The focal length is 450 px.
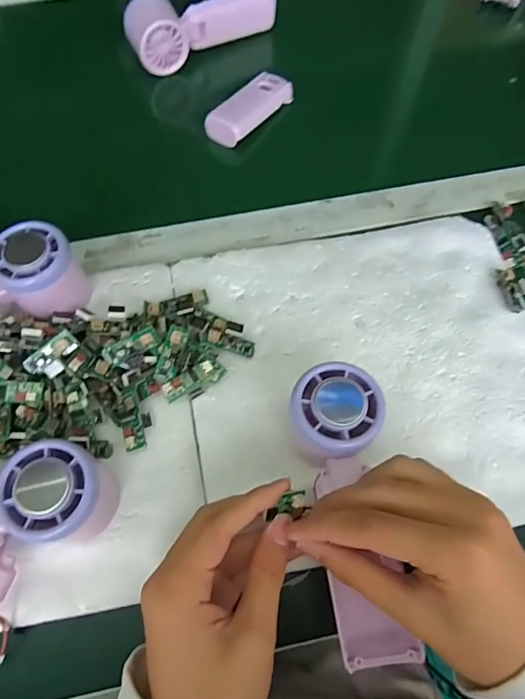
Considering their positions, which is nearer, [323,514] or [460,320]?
[323,514]

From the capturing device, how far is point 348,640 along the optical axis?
9.46 inches

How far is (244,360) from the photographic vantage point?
1.111 feet

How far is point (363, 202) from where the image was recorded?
426mm

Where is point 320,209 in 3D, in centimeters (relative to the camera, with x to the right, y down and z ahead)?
(5.1, -12.5, 42.0)

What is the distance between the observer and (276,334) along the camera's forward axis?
35.1 cm

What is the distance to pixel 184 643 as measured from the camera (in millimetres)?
211

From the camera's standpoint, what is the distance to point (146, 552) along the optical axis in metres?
0.281

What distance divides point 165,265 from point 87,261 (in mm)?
68

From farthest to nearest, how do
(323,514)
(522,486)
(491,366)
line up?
1. (491,366)
2. (522,486)
3. (323,514)

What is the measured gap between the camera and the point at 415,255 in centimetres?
39.2

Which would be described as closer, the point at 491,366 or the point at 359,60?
the point at 491,366

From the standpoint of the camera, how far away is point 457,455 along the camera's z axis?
0.313 m

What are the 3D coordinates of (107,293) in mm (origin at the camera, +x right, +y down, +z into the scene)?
(-124, -44, 359)

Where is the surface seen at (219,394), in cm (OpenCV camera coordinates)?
(-3.2, 3.4, 33.0)

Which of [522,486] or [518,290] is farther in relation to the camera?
[518,290]

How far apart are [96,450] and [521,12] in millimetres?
732

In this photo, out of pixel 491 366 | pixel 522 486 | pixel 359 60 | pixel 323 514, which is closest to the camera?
pixel 323 514

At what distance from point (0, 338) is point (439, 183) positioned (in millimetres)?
398

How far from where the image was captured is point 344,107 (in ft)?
2.224

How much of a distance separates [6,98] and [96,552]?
495 mm

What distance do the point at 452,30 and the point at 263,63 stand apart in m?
0.323

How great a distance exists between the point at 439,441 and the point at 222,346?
167mm
